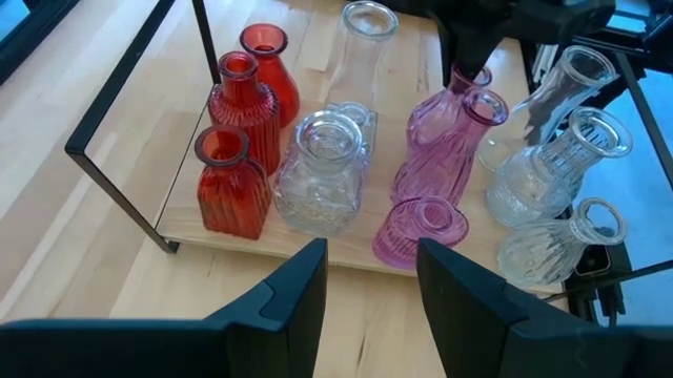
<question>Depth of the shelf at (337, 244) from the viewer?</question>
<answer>approximately 33.2 centimetres</answer>
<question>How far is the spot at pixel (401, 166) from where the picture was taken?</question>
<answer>approximately 35.2 centimetres</answer>
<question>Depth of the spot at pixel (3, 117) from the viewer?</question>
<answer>approximately 39.6 centimetres</answer>
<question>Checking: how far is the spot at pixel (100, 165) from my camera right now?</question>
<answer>approximately 38.5 centimetres</answer>
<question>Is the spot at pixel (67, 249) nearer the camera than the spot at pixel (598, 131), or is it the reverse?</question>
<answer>the spot at pixel (598, 131)</answer>
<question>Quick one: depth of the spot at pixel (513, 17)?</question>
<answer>approximately 21.6 centimetres</answer>
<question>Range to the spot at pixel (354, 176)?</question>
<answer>approximately 25.1 centimetres</answer>
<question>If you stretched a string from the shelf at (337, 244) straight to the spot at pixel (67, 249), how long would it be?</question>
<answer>approximately 26.9 centimetres</answer>
